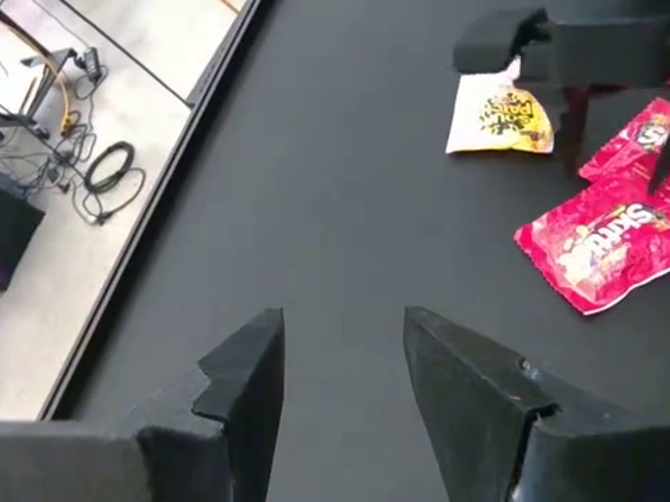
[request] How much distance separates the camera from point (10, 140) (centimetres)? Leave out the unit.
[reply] 262.3
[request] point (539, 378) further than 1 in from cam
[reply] Yep.
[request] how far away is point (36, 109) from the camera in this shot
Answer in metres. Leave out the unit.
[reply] 2.674
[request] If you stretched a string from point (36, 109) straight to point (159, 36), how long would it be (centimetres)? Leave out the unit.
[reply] 92.6
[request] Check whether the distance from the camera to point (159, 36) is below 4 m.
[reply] Yep.
